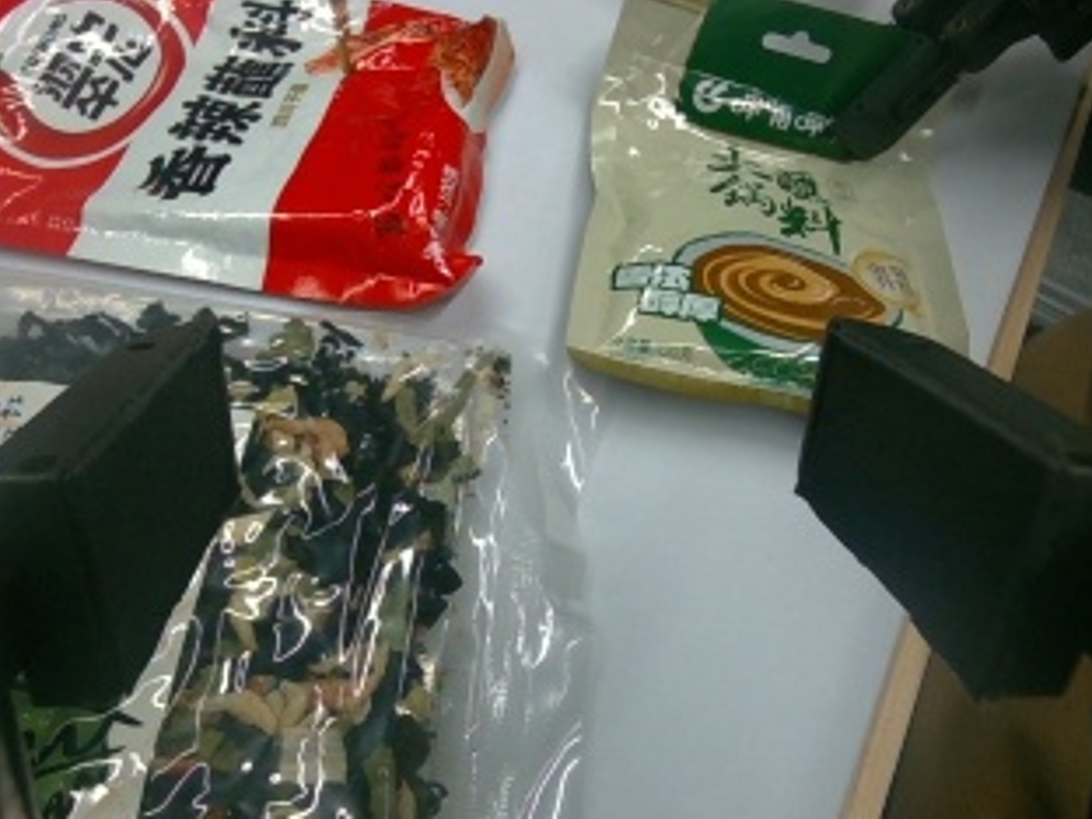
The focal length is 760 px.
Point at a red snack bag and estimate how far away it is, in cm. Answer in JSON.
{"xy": [201, 127], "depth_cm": 24.9}
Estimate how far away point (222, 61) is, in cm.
27.4
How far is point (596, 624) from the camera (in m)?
0.184
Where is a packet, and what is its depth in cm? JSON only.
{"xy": [757, 239], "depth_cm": 24.4}
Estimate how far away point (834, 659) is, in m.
0.187
